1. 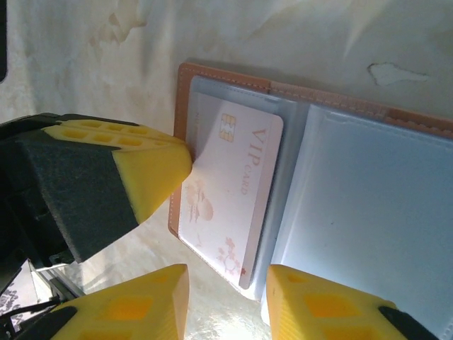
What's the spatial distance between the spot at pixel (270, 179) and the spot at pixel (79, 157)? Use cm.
7.5cm.
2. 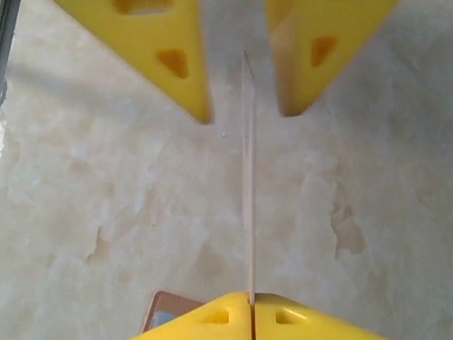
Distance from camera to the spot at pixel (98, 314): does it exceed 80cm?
Nope.
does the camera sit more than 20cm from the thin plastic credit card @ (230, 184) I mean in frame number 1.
Nope.
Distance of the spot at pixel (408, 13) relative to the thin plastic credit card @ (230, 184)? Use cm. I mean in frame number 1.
8.7cm.
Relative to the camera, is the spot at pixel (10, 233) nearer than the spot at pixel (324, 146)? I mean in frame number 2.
Yep.
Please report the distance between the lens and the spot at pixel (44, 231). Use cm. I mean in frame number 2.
33.7cm.
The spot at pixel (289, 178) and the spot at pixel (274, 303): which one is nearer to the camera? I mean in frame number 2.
The spot at pixel (274, 303).
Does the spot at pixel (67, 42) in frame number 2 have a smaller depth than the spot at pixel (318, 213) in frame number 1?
Nope.
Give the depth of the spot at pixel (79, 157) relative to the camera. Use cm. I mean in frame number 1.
10.7cm.
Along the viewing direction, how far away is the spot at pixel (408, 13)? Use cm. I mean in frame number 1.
7.9cm.
